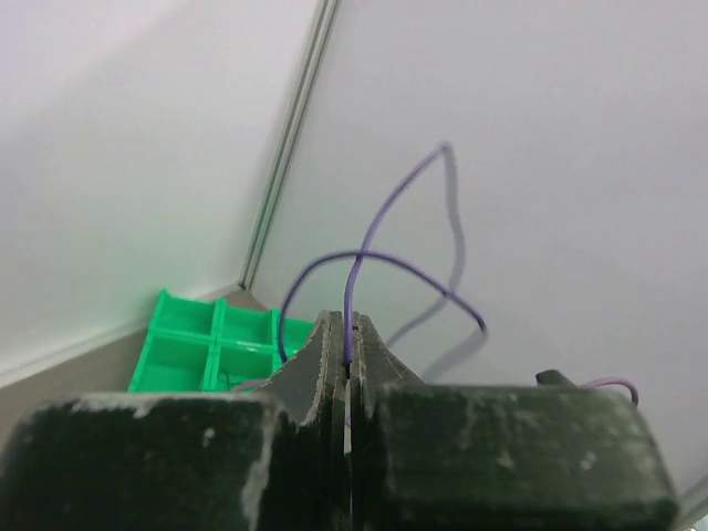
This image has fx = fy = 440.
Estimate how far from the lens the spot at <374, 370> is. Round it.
Approx. 9 cm

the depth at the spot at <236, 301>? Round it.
Approx. 110 cm

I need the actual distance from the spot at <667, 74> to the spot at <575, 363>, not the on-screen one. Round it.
Approx. 48 cm

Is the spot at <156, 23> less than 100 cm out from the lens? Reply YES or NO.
YES

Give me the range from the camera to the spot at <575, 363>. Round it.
Approx. 77 cm

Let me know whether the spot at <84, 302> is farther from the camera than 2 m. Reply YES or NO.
NO

